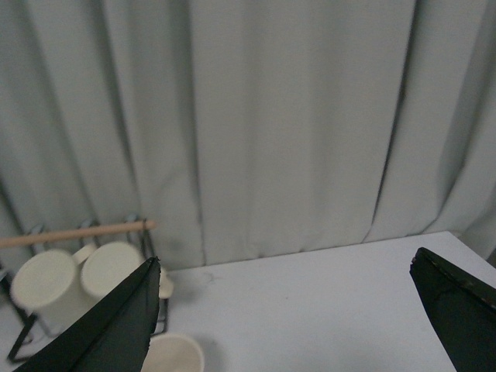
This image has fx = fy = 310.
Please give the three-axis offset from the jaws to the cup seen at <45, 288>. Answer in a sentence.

The TCP reaches the cup seen at <45, 288> after a tool-frame translation of 0.256 metres left, 0.221 metres down and 0.185 metres forward.

